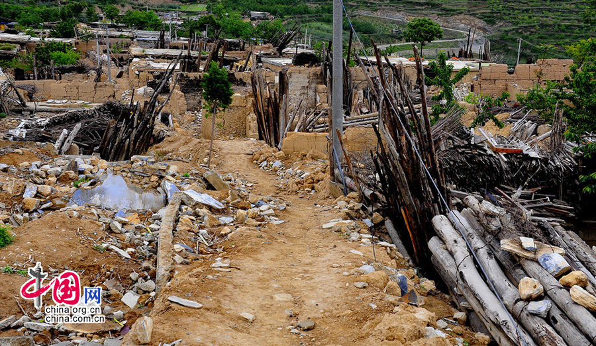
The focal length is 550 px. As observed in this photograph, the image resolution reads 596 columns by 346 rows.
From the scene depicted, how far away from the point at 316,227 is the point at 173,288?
3.41m

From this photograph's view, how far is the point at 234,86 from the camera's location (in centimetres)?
2408

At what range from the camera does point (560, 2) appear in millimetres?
58875

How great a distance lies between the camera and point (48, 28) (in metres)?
59.4

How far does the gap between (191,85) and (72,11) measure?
152 feet

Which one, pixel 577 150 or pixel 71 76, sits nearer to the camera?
pixel 577 150

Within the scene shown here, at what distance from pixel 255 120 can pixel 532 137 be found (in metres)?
8.59

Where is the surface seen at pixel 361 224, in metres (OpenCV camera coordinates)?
(0.95, 0.78, 8.23)

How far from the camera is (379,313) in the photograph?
5.13m

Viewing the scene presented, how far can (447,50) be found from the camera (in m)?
43.8

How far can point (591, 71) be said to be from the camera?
13.5 m

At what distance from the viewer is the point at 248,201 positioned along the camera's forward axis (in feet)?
31.5

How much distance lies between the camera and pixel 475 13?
60.8 meters

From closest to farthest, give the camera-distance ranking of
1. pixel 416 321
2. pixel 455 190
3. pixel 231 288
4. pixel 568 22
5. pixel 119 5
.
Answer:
1. pixel 416 321
2. pixel 231 288
3. pixel 455 190
4. pixel 568 22
5. pixel 119 5

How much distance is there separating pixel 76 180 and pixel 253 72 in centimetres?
914

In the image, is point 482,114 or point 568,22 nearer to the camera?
point 482,114

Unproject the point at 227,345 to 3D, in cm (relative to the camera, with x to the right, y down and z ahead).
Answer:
(-58, 142, 451)

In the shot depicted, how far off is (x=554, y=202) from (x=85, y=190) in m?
8.59

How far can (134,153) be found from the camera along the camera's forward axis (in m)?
13.8

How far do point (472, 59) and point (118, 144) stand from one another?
24860 millimetres

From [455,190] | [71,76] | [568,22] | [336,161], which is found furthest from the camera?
[568,22]

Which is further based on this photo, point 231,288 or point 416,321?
point 231,288

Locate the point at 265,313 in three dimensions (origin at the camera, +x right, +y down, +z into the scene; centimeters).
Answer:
(-32, 138, 538)
